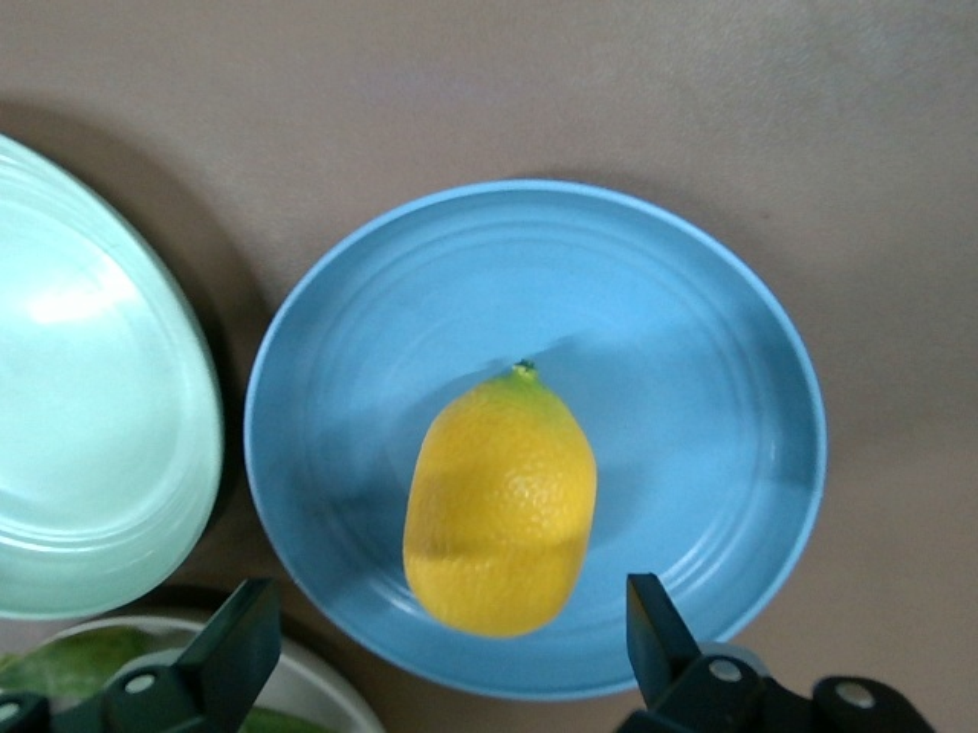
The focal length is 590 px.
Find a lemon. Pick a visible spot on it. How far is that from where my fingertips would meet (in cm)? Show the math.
Where the fingertips would meet: at (453, 584), depth: about 16.4 cm
Lemon: at (500, 504), depth: about 16.4 cm
Forward = object depth - fingertip depth = 16.4 - 16.4 = 0.0 cm
Right of the fingertips: about 1.3 cm
Down from the fingertips: about -2.2 cm
Straight-line distance = sqrt(forward^2 + right^2 + down^2) = sqrt(0.0^2 + 1.3^2 + (-2.2)^2) = 2.6 cm
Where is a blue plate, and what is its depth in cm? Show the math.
Location: (688, 382)
Opposite edges: (285, 562), (784, 313)
Apparent size = sqrt((784 - 285)^2 + (562 - 313)^2) = 558 px
Physical size: about 18.9 cm
Depth = focal length * physical size / apparent size = 590 * 18.9 / 558 = 20.0 cm
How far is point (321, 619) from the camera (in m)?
0.258
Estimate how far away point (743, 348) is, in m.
0.188
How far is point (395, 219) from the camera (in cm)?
17.7
